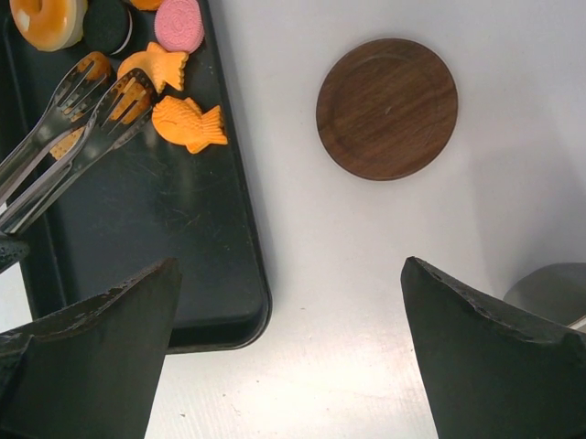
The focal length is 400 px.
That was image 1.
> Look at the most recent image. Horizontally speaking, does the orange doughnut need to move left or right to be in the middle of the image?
right
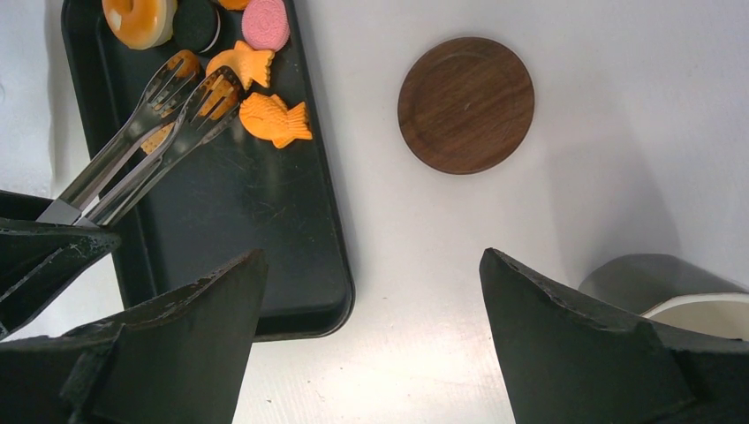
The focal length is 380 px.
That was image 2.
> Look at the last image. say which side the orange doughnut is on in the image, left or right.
left
